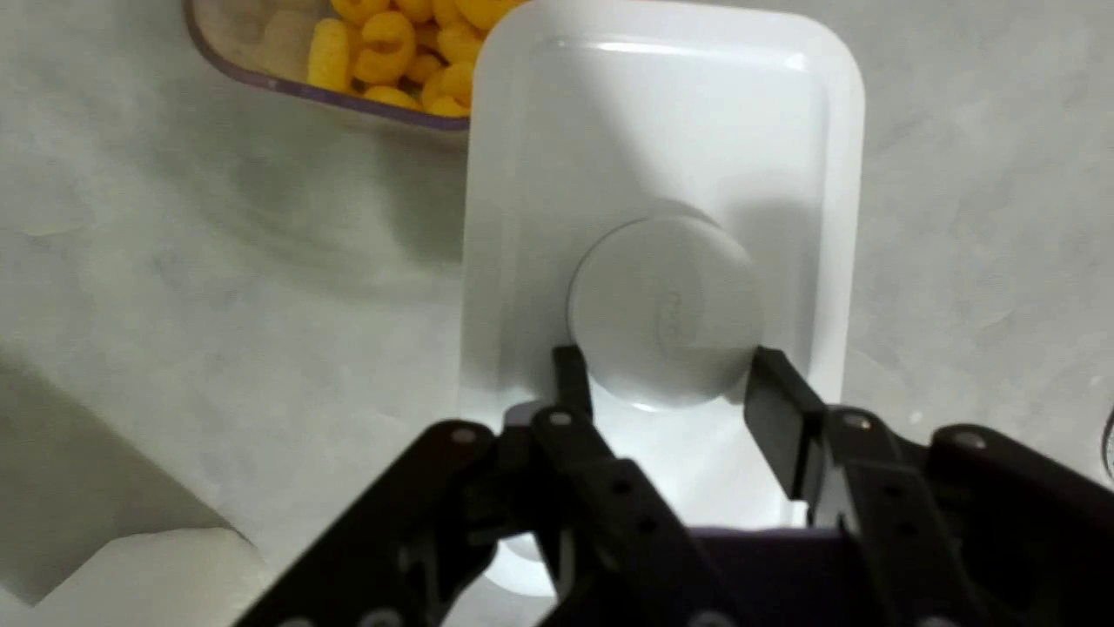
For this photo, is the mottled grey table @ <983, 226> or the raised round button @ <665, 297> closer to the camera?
the raised round button

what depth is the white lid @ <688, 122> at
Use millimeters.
~178 mm

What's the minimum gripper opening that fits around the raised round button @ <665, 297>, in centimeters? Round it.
~5 cm

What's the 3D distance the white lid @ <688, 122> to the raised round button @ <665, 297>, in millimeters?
~50 mm

